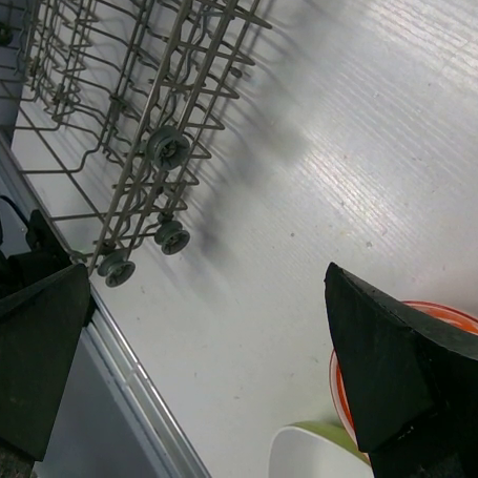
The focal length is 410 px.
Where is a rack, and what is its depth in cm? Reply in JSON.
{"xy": [117, 67], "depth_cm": 46.2}
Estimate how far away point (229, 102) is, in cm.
36.0
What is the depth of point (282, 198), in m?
0.34
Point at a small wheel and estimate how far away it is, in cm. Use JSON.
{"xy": [167, 147], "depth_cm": 29.4}
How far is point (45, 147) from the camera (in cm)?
60.6
